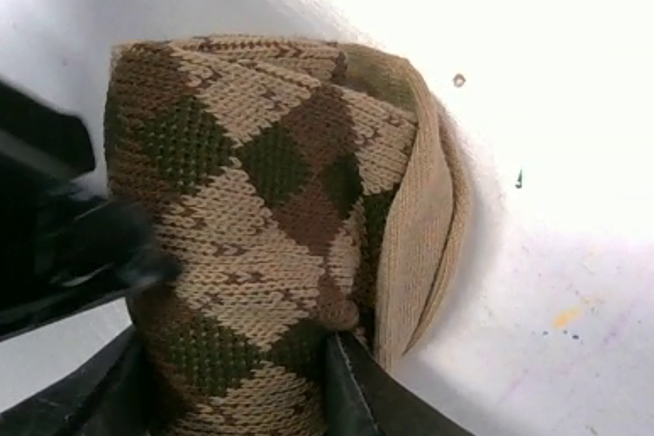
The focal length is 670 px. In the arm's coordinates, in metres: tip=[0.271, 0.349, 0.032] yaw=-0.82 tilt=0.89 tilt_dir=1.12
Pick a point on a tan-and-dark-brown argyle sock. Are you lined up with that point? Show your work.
Tan-and-dark-brown argyle sock: at (293, 167)
Where the gripper would land if lowered vertically: (282, 319)
Error right in the picture ~ 0.021 m
Error up in the picture ~ 0.036 m
Picture right, in the arm's axes = (cos(yaw), sin(yaw)) = (cos(-0.82), sin(-0.82)) = (0.682, -0.731)
Picture up, in the arm's axes = (-sin(yaw), cos(yaw)) = (0.731, 0.682)
Move = error right * picture right + error up * picture up = 0.021 * (0.682, -0.731) + 0.036 * (0.731, 0.682) = (0.041, 0.009) m
New position = tip + move = (0.271, 0.349) + (0.041, 0.009) = (0.312, 0.358) m
Length of the move = sqrt(0.041**2 + 0.009**2) = 0.042 m
Lined up (within 0.02 m)? 0.042 >= 0.02, so no
